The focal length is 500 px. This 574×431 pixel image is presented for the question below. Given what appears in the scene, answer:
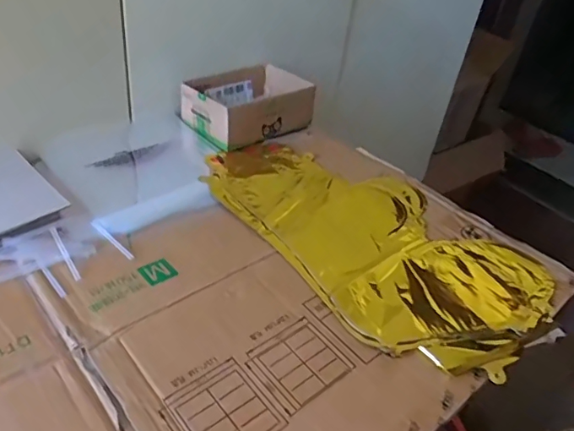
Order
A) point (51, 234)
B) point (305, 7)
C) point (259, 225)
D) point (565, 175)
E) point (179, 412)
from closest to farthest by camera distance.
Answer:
point (179, 412)
point (51, 234)
point (259, 225)
point (305, 7)
point (565, 175)

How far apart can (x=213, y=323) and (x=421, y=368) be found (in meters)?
0.205

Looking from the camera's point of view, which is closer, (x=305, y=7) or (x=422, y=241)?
(x=422, y=241)

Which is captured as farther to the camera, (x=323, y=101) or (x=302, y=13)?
(x=323, y=101)

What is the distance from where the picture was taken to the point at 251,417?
425 millimetres

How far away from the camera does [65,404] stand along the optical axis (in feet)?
1.334

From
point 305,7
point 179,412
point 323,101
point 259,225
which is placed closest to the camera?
point 179,412

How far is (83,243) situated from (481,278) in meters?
0.462

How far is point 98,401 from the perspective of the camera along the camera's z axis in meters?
0.415

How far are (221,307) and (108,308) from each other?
0.369 ft

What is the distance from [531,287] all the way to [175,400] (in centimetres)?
43.1

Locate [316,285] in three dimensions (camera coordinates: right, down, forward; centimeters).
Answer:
(3.1, 7.6, 55.1)

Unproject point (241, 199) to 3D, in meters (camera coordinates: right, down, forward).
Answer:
(-0.059, -0.020, 0.658)

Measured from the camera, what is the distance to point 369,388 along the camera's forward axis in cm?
46.6

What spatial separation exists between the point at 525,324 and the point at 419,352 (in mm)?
140

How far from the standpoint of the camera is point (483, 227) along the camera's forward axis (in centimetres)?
68.8

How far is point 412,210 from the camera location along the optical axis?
0.704 metres

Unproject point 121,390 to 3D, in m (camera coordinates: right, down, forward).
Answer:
(-0.142, 0.150, 0.428)

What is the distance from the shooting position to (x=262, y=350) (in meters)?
0.479

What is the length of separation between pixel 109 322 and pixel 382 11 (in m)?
0.925

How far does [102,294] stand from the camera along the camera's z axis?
50.7cm

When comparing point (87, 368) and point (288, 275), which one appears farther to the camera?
point (288, 275)

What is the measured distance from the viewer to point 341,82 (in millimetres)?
1284
